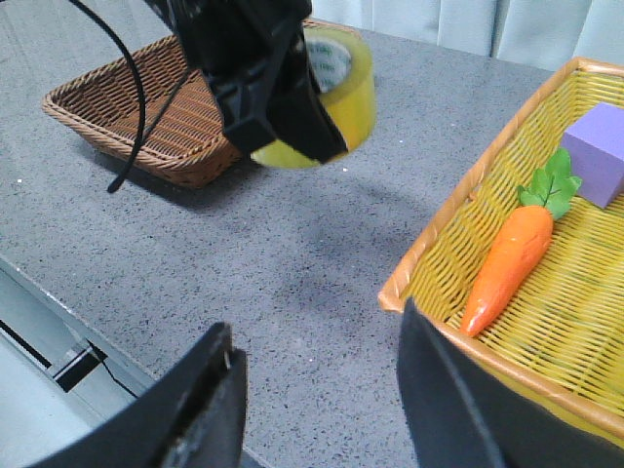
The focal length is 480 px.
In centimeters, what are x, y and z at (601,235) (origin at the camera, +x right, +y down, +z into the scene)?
(25.7, 1.1, 42.6)

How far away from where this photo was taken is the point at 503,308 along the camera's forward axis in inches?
14.20

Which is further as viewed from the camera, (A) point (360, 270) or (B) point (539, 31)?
(B) point (539, 31)

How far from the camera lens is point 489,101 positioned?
2.031 feet

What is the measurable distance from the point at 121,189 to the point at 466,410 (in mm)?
512

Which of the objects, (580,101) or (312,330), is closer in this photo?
(312,330)

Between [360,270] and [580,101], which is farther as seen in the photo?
[580,101]

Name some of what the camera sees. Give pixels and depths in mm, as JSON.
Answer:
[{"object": "purple block", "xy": [595, 150], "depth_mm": 416}, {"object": "carrot", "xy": [507, 257], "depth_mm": 375}, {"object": "roll", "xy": [327, 93], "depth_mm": 321}, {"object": "brown basket", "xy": [152, 111], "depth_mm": 624}]

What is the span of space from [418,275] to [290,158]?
4.86 inches

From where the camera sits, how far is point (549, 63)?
2.214 feet

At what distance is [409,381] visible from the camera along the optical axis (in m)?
0.098

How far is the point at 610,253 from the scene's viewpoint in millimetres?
415

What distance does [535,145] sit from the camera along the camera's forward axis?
47.0 centimetres

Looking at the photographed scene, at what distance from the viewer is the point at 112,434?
69 millimetres

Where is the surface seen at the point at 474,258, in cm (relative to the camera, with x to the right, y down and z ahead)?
(13.4, 2.9, 39.1)

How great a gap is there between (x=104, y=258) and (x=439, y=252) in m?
0.303

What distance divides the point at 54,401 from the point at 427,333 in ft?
4.305

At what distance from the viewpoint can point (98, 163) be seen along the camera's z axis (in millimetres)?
564
